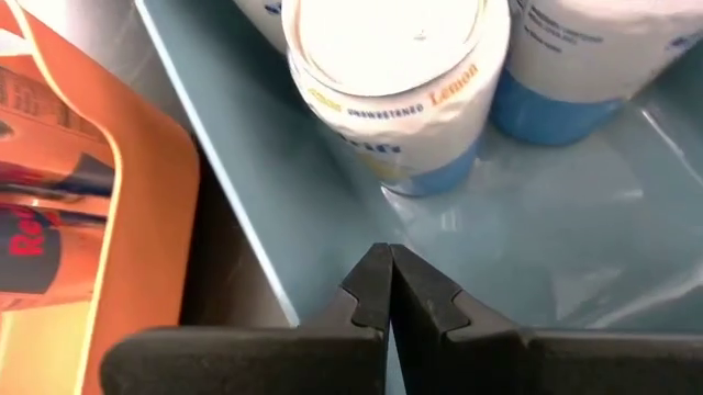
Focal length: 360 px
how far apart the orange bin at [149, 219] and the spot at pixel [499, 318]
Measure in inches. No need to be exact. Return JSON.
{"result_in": 7}
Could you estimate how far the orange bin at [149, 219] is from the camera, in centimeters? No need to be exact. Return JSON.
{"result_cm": 18}
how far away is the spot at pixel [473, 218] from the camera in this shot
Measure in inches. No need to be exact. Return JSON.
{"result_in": 7}
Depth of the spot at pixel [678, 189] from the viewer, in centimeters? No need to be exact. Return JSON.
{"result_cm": 16}
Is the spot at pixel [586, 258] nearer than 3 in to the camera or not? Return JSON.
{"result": false}
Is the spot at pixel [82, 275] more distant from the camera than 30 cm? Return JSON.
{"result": false}
